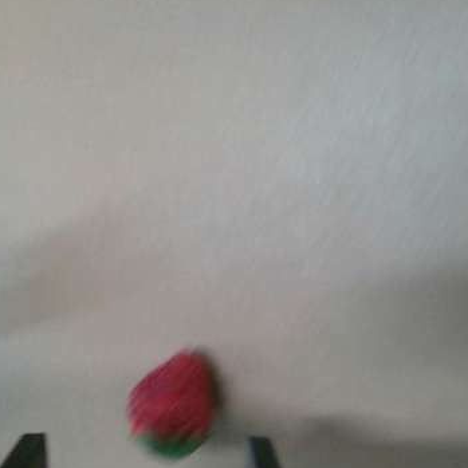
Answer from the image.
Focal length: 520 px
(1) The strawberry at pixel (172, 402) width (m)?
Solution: 0.036
